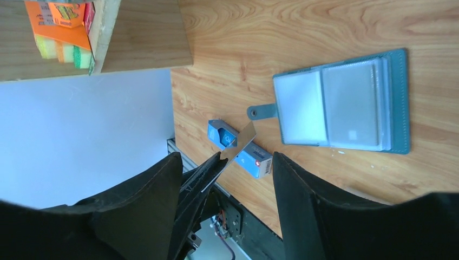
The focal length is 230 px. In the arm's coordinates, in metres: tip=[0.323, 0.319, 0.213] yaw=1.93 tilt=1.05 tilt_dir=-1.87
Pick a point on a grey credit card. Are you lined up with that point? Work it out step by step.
Grey credit card: at (352, 104)
Spot straight below the gripper: (361, 113)
Gap right in the picture ≈ -0.011 m
Gap up in the picture ≈ 0.008 m
Picture right, in the arm's axes = (cos(yaw), sin(yaw)) = (cos(1.93), sin(1.93)) = (-0.352, 0.936)
Picture up, in the arm's axes = (-sin(yaw), cos(yaw)) = (-0.936, -0.352)
Move = gap right × picture right + gap up × picture up = -0.011 × (-0.352, 0.936) + 0.008 × (-0.936, -0.352) = (-0.004, -0.013) m
Goal = tip + move = (0.323, 0.319) + (-0.004, -0.013) = (0.319, 0.306) m
Distance to move = √((-0.004)² + (-0.013)²) = 0.014 m
Lined up (within 0.02 m)? 0.014 < 0.02, so yes
